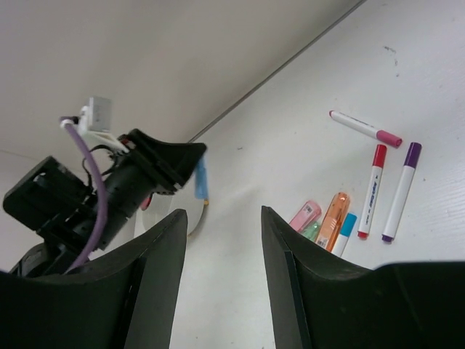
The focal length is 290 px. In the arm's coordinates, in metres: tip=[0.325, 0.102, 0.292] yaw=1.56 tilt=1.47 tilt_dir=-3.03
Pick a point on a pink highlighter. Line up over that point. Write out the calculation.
Pink highlighter: pixel (309, 214)
Where the gripper would land: (423, 278)
Offset right in the picture ≈ -0.116 m
Offset up in the picture ≈ 0.108 m
Picture right, in the arm's axes = (cos(yaw), sin(yaw)) = (cos(1.56), sin(1.56)) = (0.011, 1.000)
Picture up, in the arm's axes = (-sin(yaw), cos(yaw)) = (-1.000, 0.011)
Move = offset right × picture right + offset up × picture up = -0.116 × (0.011, 1.000) + 0.108 × (-1.000, 0.011) = (-0.109, -0.115) m
Target = tip + move = (0.325, 0.102) + (-0.109, -0.115) = (0.216, -0.013) m
Length of the move = √((-0.109)² + (-0.115)²) = 0.158 m
Already lined up (within 0.02 m)? 0.158 ≥ 0.02, so no
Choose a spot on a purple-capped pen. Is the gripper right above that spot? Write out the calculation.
Purple-capped pen: pixel (412, 156)
Where the gripper would land: (423, 278)
Offset right in the picture ≈ 0.034 m, ignoring height (the point only appears left of the landing spot because of the viewpoint)
Offset up in the picture ≈ 0.132 m
Picture right, in the arm's axes = (cos(yaw), sin(yaw)) = (cos(1.56), sin(1.56)) = (0.011, 1.000)
Picture up, in the arm's axes = (-sin(yaw), cos(yaw)) = (-1.000, 0.011)
Move = offset right × picture right + offset up × picture up = 0.034 × (0.011, 1.000) + 0.132 × (-1.000, 0.011) = (-0.132, 0.035) m
Target = tip + move = (0.325, 0.102) + (-0.132, 0.035) = (0.193, 0.137) m
Length of the move = √((-0.132)² + 0.035²) = 0.137 m
Lined up (within 0.02 m)? 0.137 ≥ 0.02, so no
